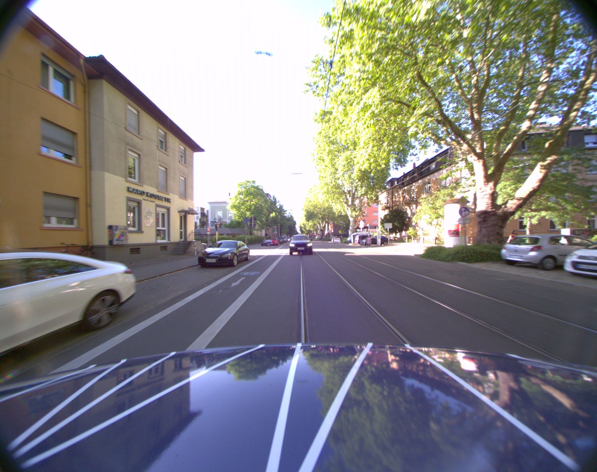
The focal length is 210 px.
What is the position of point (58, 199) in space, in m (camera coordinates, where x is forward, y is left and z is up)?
(9.49, 10.91, 1.74)

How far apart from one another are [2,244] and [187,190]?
39.1ft

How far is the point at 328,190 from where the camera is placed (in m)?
40.0

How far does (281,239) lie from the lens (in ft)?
153

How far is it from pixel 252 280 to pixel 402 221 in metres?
41.6

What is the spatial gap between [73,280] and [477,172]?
17.1m

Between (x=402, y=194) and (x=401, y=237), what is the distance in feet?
39.1

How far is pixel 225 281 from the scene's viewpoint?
26.7 feet

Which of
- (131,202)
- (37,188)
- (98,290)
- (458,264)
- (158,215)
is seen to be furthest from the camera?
(158,215)

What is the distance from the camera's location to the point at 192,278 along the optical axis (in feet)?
28.3

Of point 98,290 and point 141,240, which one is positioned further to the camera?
point 141,240

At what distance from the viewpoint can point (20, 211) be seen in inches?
318

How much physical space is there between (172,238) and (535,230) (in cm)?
4211

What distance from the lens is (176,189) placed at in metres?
17.0

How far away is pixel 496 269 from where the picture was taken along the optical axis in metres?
9.81

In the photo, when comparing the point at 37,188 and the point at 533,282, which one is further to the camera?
the point at 37,188

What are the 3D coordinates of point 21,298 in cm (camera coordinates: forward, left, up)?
(275, 364, -78)

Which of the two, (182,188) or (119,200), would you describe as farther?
(182,188)

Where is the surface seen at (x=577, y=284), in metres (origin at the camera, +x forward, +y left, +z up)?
(6.84, -9.07, -1.52)

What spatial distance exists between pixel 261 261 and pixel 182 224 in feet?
28.7

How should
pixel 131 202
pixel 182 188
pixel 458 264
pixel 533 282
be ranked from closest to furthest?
pixel 533 282, pixel 458 264, pixel 131 202, pixel 182 188

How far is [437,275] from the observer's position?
8659 mm

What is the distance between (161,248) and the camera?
15260 mm
